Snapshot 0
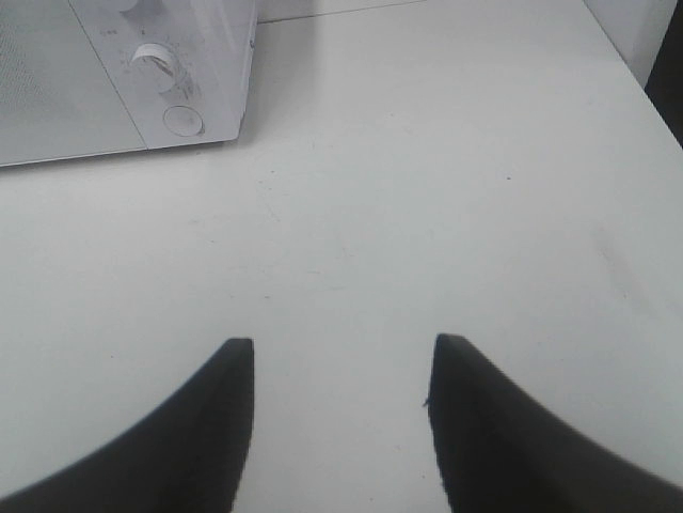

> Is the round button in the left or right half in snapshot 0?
left
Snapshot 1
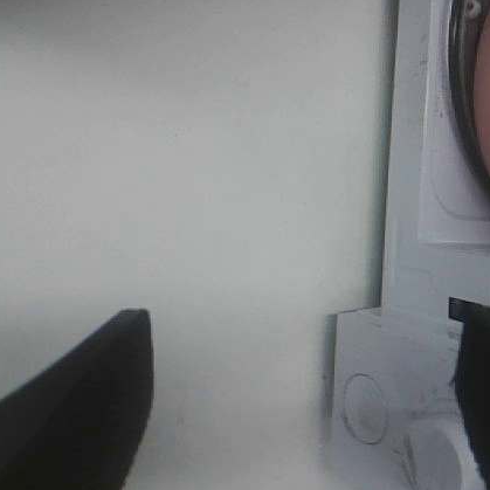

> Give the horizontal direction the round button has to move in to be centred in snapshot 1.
left
